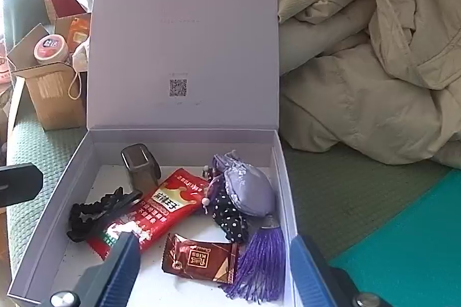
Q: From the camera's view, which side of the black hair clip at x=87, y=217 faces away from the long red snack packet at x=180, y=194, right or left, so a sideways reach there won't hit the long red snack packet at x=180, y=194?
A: left
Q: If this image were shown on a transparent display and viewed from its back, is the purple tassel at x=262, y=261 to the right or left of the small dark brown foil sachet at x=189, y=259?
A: left
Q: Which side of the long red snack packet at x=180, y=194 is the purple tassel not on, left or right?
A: left
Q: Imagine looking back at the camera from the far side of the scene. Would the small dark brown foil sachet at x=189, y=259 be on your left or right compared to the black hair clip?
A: left
